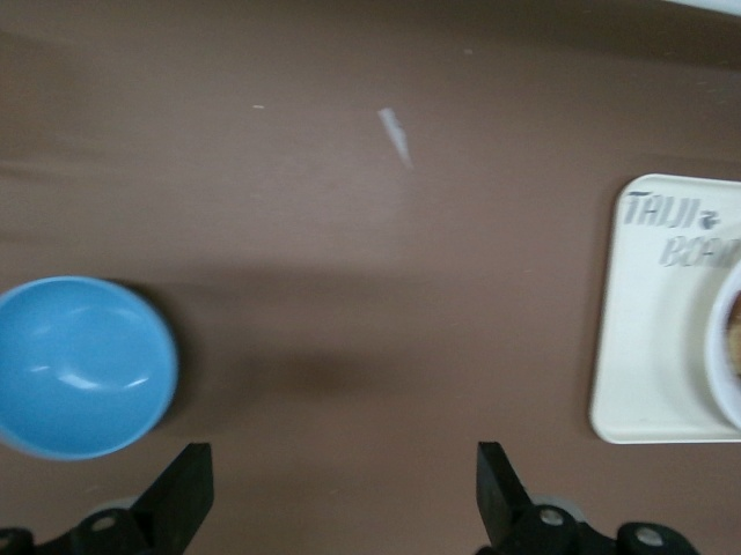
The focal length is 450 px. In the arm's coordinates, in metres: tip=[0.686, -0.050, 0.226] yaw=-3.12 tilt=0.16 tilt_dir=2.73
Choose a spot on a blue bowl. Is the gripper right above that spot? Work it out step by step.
Blue bowl: pixel (88, 353)
Going straight down, the gripper lands at: (322, 314)
Offset right in the image ≈ -0.185 m
Offset up in the image ≈ -0.017 m
Image right, in the arm's axes = (cos(yaw), sin(yaw)) = (cos(-3.12), sin(-3.12)) = (-1.000, -0.022)
Image up, in the arm's axes = (-sin(yaw), cos(yaw)) = (0.022, -1.000)
Move = offset right · image right + offset up · image up = -0.185 · (-1.000, -0.022) + (-0.017) · (0.022, -1.000) = (0.185, 0.021) m
Target = tip + move = (0.686, -0.050) + (0.185, 0.021) = (0.871, -0.029) m
Length of the move = √(0.185² + 0.021²) = 0.186 m
Lined up (within 0.02 m)? 0.186 ≥ 0.02, so no
